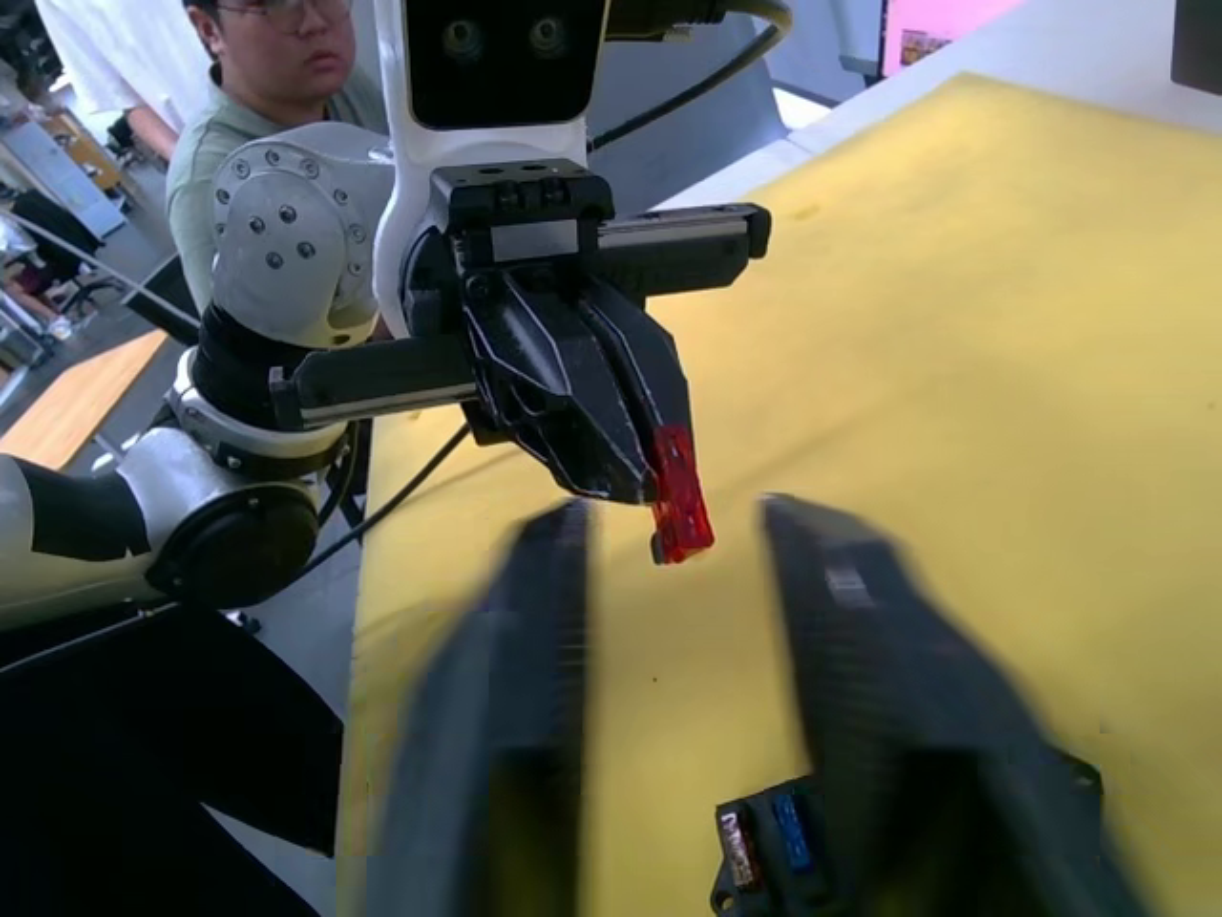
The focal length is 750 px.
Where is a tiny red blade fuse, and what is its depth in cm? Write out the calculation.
Position in the image: (680, 514)
Endpoints: (680, 426), (685, 557)
Size in pixels = √((685 - 680)² + (557 - 426)²) = 131 px
Real size ≈ 1.8 cm
Depth = focal length × real size / size in pixels = 750 × 1.8 / 131 = 10.3 cm
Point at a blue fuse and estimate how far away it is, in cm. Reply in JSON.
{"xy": [787, 826], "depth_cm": 20.1}
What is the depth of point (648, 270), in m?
0.175
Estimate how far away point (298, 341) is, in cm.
26.2
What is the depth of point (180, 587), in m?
0.306
